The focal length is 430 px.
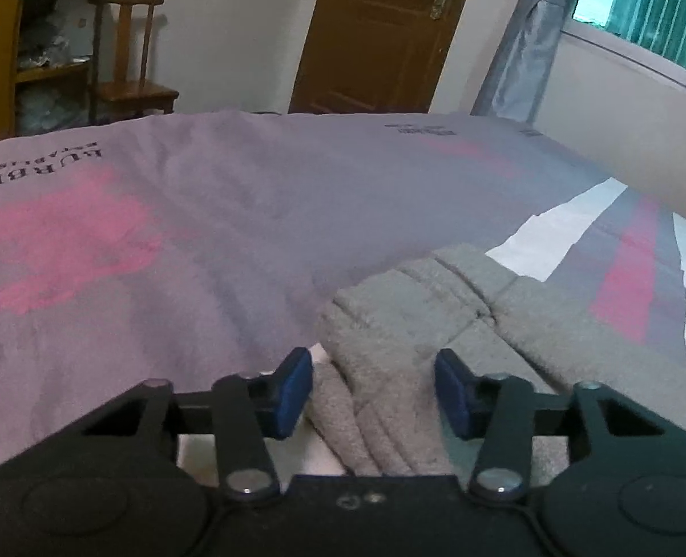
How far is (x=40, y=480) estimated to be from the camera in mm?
52

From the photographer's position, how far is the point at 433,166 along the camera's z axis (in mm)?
475

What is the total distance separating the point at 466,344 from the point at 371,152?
335mm

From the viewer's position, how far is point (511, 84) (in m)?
1.30

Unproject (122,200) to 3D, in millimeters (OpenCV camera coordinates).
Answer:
(-145, -49, 248)

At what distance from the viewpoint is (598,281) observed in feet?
1.11

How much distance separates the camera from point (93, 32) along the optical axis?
1183 millimetres

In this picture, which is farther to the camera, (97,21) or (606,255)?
(97,21)

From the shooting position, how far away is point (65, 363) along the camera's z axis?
0.471 ft

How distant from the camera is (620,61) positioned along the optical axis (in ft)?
3.81

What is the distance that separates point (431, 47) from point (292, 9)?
2.519 feet

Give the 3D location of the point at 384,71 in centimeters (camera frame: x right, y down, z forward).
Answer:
(17.1, -91.0, 171.2)

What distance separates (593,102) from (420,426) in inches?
63.05

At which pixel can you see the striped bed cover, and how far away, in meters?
(129,237), 0.221 meters

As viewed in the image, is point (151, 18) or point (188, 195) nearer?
point (188, 195)

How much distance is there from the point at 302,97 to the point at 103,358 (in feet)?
6.90

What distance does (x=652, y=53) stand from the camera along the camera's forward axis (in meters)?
1.08
